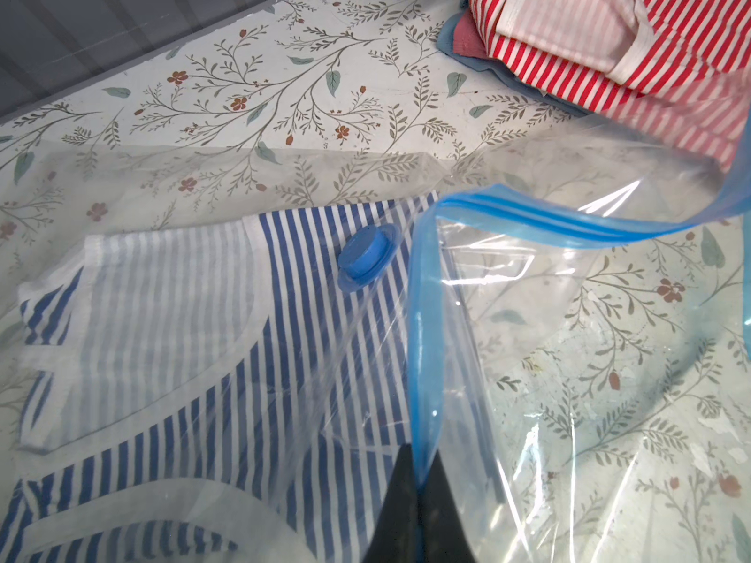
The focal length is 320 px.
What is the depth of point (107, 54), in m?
0.338
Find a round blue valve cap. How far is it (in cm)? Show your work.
Location: (367, 253)
Opposite edges: (340, 288), (389, 224)
Size in pixels = sqrt((389 - 340)^2 + (288 - 224)^2) = 81 px
Physical size ≈ 5.8 cm
Depth = focal length * physical size / size in pixels = 320 * 5.8 / 81 = 22.9 cm
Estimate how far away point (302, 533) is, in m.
0.184
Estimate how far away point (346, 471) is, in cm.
19.3
